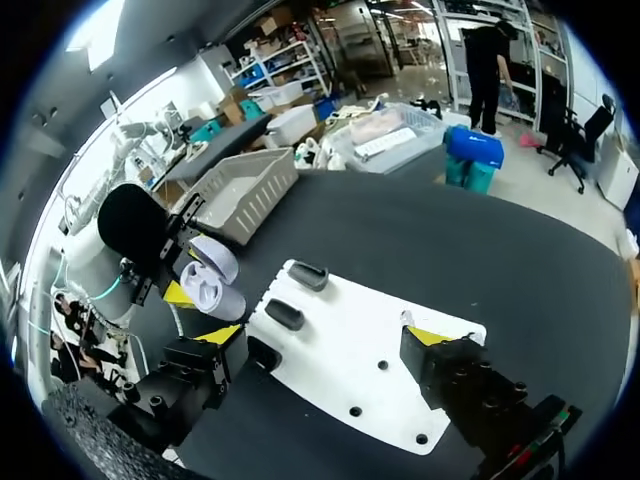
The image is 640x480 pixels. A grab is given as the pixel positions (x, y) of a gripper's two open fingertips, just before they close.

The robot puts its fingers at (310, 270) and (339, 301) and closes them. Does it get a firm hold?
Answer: No

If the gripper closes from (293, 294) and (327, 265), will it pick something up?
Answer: Yes

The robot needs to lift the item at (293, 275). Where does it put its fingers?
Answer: [[302, 295], [322, 266]]

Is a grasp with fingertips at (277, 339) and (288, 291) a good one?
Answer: Yes

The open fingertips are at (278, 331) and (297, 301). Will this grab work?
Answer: Yes

